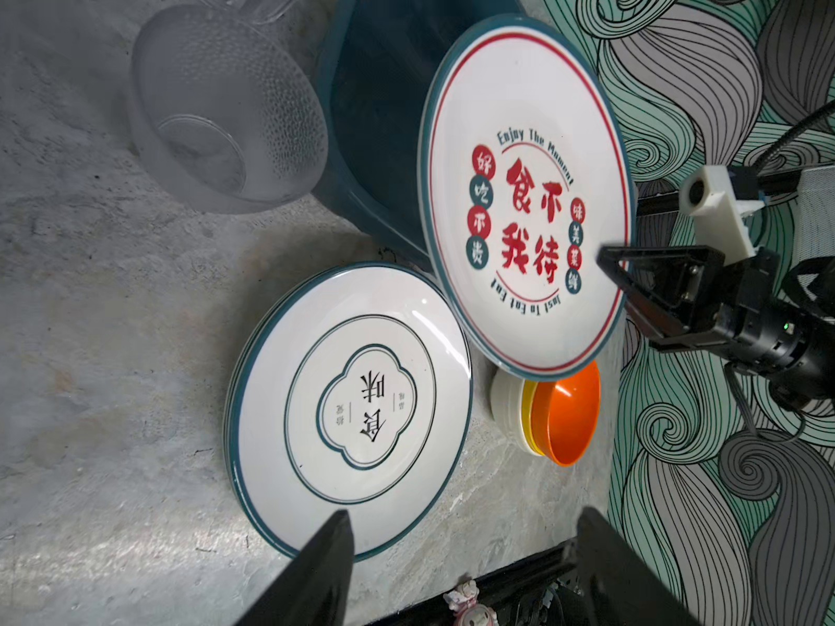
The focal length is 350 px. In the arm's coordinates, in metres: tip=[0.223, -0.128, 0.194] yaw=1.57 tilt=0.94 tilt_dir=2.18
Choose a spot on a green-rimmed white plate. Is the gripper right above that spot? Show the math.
Green-rimmed white plate: pixel (351, 406)
Where the gripper would land: (249, 421)
Gap right in the image ≈ 0.073 m
Gap up in the image ≈ -0.006 m, ignoring height (the point only appears above the landing spot because of the viewpoint)
Image right, in the arm's axes = (cos(yaw), sin(yaw)) = (cos(1.57), sin(1.57)) = (0.001, 1.000)
Image up, in the arm's axes = (-sin(yaw), cos(yaw)) = (-1.000, 0.001)
Move = gap right · image right + gap up · image up = 0.073 · (0.001, 1.000) + (-0.006) · (-1.000, 0.001) = (0.006, 0.073) m
Target = tip + move = (0.223, -0.128) + (0.006, 0.073) = (0.229, -0.055) m
Length of the move = √(0.006² + 0.073²) = 0.073 m
Lined up (within 0.02 m)? 0.073 ≥ 0.02, so no
